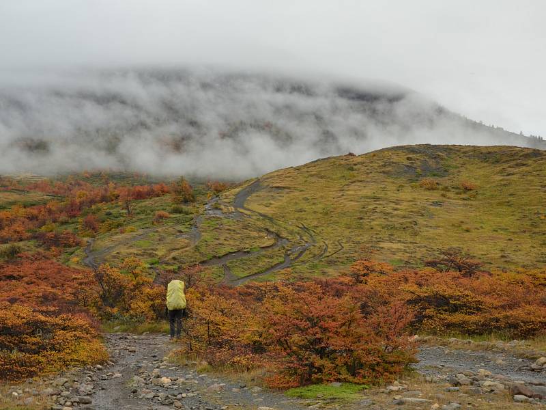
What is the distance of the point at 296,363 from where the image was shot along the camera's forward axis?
32.2ft

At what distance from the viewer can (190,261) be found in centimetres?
5788

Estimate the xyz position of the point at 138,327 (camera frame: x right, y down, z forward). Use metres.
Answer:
(-8.33, 7.61, 24.34)

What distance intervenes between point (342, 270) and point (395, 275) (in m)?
22.8

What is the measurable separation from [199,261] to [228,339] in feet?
145

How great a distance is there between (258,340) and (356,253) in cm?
4963

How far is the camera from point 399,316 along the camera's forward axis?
12469 mm

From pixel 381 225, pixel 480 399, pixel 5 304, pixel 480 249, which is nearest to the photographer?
pixel 480 399

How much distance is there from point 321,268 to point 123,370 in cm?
4288

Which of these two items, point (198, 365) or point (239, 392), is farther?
point (198, 365)

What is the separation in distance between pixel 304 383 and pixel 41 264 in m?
38.8

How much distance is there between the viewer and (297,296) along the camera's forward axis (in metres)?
12.6

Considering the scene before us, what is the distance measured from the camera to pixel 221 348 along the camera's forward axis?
1431 cm

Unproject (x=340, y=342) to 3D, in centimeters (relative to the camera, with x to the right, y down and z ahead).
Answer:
(169, 341, 973)

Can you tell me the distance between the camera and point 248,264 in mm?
58375

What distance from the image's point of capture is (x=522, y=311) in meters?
14.6

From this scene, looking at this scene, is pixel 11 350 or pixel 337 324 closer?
pixel 337 324

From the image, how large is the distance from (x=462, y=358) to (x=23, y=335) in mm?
14136

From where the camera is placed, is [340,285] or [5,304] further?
[340,285]

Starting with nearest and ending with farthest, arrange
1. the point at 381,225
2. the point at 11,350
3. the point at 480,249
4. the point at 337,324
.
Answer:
the point at 337,324
the point at 11,350
the point at 480,249
the point at 381,225

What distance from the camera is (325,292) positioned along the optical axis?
2412cm

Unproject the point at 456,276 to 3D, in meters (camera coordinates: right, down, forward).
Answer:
(13.10, 5.10, 28.02)

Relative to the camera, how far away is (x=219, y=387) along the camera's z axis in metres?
10.6
